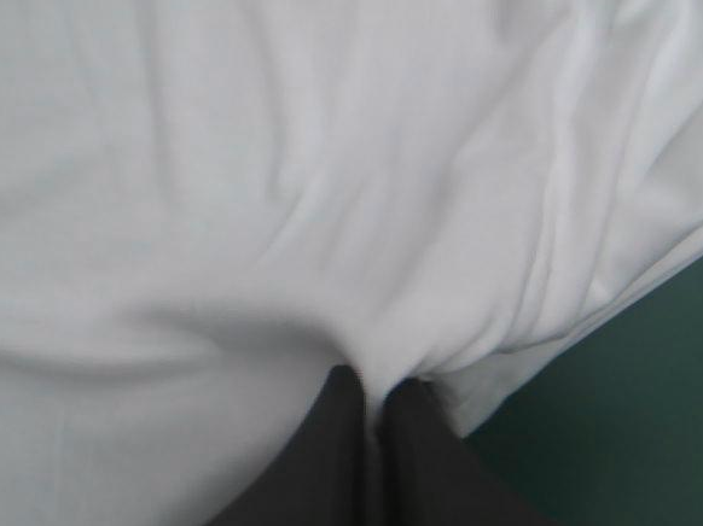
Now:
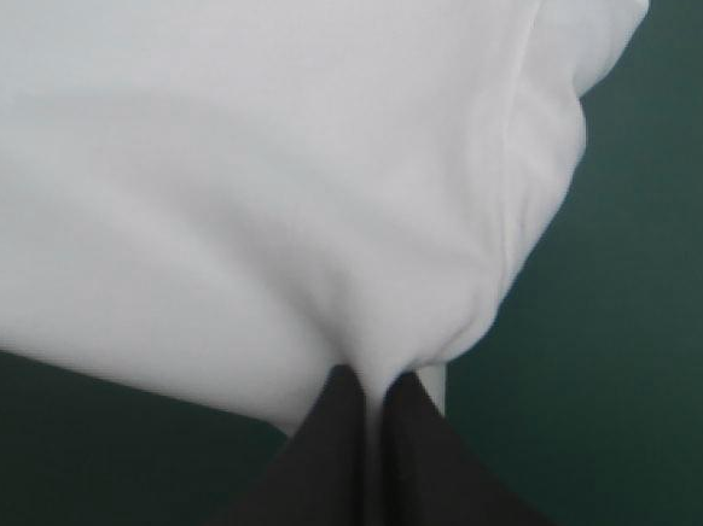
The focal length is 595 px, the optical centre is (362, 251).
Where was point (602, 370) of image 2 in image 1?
out of view
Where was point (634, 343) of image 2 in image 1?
out of view
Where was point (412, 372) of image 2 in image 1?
on the gripper
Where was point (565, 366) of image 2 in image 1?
out of view
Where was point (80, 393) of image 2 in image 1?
out of view
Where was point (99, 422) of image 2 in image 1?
out of view
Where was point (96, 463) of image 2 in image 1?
out of view
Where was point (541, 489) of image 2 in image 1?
out of view
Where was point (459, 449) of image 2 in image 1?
on the gripper
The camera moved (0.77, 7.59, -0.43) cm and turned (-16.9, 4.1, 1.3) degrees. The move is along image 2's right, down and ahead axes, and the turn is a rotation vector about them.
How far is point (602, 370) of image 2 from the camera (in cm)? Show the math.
Same point in image 1: out of view, so can't triangulate
Depth by eye ≈ 22.6 cm
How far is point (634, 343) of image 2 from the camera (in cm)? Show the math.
Same point in image 1: out of view, so can't triangulate
Depth by eye ≈ 22.3 cm
